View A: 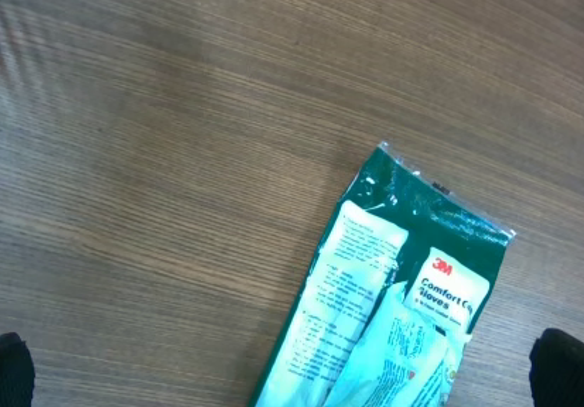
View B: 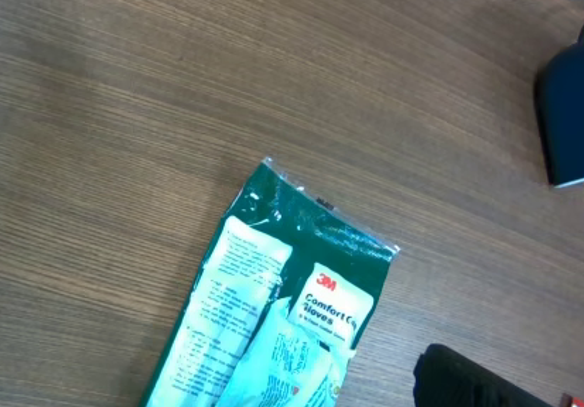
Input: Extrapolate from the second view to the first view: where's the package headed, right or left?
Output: Right.
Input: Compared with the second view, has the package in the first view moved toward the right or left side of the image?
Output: Right.
